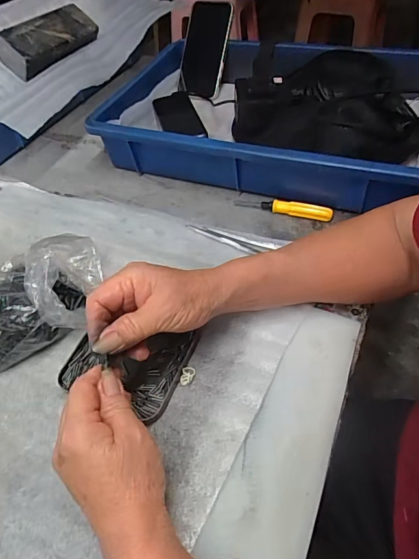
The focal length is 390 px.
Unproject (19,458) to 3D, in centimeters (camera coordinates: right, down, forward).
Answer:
(-15.2, 14.2, 32.1)

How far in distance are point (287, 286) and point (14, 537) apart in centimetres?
27.4

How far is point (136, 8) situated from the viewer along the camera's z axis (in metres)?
0.718

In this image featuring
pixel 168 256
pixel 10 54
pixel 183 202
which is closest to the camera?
pixel 168 256

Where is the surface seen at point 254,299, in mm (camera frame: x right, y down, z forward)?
(38, 17, 337)

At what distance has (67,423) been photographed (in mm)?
250

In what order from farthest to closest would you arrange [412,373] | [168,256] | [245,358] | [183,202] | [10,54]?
[412,373] → [10,54] → [183,202] → [168,256] → [245,358]

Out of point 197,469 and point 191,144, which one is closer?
point 197,469

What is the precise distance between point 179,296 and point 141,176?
1.009 ft

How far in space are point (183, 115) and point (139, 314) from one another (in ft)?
1.180

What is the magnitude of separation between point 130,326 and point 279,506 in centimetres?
16.3

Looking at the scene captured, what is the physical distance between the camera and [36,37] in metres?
0.573

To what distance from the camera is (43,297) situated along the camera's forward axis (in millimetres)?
342

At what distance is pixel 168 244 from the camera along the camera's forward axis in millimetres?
445

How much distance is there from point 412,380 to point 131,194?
85.2 cm

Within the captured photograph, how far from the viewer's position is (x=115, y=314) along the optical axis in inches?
11.90

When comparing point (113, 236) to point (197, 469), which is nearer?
point (197, 469)

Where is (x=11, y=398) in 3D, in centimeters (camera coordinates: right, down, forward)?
(-17.4, 10.4, 35.3)

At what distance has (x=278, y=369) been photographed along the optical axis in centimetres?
33.3

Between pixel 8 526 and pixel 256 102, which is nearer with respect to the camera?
pixel 8 526

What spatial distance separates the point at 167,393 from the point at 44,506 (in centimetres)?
11.8

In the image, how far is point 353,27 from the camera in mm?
1488

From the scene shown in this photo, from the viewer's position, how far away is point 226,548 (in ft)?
0.874
